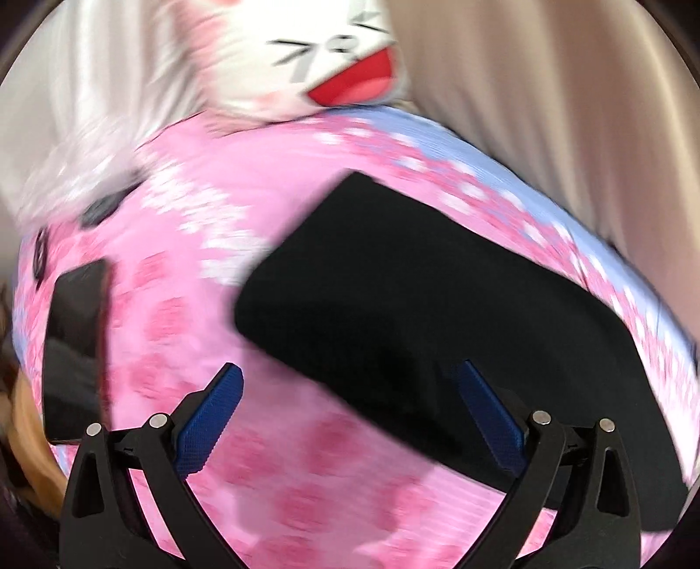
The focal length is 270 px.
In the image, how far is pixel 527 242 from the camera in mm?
283

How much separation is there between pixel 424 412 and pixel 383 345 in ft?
0.162

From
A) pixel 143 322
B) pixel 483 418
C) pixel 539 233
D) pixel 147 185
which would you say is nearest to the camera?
pixel 483 418

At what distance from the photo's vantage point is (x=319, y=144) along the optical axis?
32.7 cm

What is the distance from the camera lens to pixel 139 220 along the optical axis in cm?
21.0

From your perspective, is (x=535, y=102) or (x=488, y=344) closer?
(x=488, y=344)

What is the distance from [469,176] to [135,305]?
1.403 feet

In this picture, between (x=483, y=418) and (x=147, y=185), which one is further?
(x=147, y=185)

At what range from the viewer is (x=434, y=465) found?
0.135 meters

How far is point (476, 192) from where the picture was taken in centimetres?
32.5

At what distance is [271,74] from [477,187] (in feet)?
1.098

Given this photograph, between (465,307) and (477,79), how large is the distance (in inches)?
15.01

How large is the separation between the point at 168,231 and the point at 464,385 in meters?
0.258

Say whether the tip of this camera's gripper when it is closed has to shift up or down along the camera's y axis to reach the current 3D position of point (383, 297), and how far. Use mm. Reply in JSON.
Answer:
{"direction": "up", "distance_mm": 27}

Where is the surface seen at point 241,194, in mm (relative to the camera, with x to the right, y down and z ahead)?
(-108, -91, 245)

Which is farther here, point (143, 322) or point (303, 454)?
point (143, 322)

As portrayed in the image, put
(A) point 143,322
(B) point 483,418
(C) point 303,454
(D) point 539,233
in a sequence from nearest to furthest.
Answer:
(B) point 483,418 → (C) point 303,454 → (A) point 143,322 → (D) point 539,233

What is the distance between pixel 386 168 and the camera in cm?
31.4

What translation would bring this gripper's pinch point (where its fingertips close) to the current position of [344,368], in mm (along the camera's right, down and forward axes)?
(-2, 15, 27)

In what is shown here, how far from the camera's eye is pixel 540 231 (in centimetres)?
30.5

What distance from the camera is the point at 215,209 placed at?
0.751 feet

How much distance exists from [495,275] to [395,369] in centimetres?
12.3

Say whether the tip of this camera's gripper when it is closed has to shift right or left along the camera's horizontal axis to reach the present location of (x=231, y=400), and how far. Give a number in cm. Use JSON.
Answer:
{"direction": "left", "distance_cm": 4.9}

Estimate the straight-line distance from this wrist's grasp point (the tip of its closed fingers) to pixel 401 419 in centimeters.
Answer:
5.9

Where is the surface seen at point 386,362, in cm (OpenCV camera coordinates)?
(2.3, 4.6, 15.8)

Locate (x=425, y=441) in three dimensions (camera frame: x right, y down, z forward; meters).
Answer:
(0.047, 0.096, 0.142)

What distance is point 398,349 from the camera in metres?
0.161
